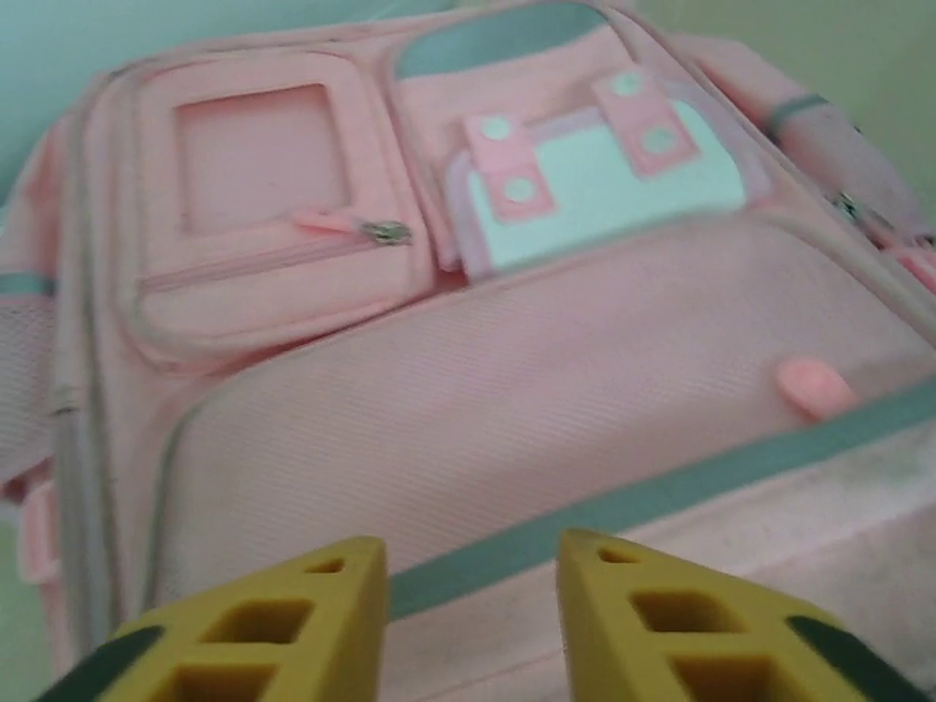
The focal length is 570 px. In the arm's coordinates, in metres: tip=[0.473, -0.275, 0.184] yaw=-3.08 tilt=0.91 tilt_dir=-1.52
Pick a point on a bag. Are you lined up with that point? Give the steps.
Bag: pixel (319, 329)
Going straight down, the gripper lands at: (459, 585)
Gap right in the image ≈ -0.054 m
Gap up in the image ≈ 0.089 m
Image right, in the arm's axes = (cos(yaw), sin(yaw)) = (cos(-3.08), sin(-3.08)) = (-0.998, -0.062)
Image up, in the arm's axes = (-sin(yaw), cos(yaw)) = (0.062, -0.998)
Move = gap right * image right + gap up * image up = -0.054 * (-0.998, -0.062) + 0.089 * (0.062, -0.998) = (0.059, -0.085) m
Goal = tip + move = (0.473, -0.275) + (0.059, -0.085) = (0.532, -0.360) m
Distance to move = sqrt(0.059^2 + (-0.085)^2) = 0.103 m
Lined up (within 0.02 m)? 0.103 >= 0.02, so no
